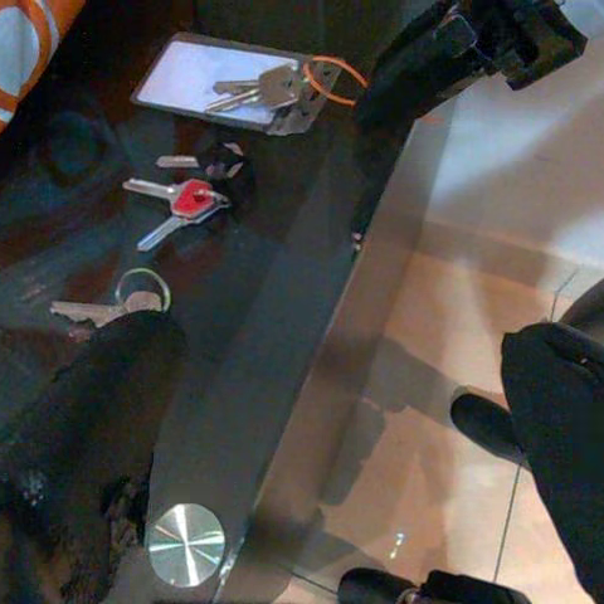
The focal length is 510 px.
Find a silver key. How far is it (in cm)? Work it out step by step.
Location: (278, 88)
Endpoints: (208, 106), (300, 82)
Size in the image = sqrt((300 - 208)**2 + (106 - 82)**2) = 95 px
True size ~ 5.3 cm
Depth = focal length * true size / size in the image = 510 * 5.3 / 95 = 28.5 cm
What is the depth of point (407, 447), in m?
0.71
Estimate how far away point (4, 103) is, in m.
0.27
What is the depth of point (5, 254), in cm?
26.2
